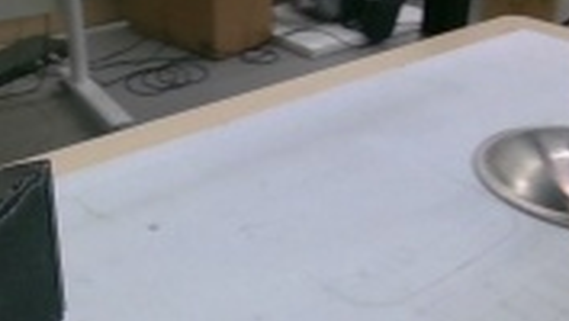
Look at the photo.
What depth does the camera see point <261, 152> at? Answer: 50.5 cm.
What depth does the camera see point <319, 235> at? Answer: 41.1 cm.
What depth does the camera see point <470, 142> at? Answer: 52.2 cm.
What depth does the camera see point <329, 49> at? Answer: 252.1 cm.
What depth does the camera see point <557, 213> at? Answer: 43.4 cm.
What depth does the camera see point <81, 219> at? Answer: 42.1 cm.
